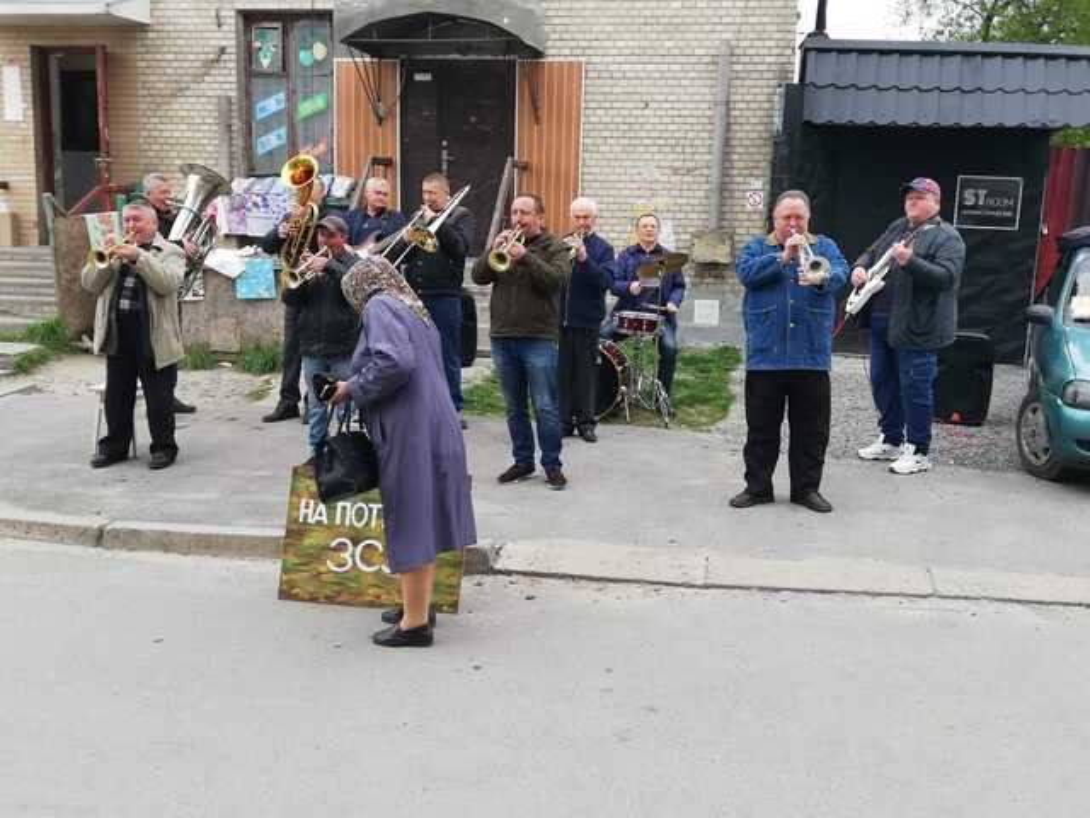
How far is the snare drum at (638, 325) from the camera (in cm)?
953.1
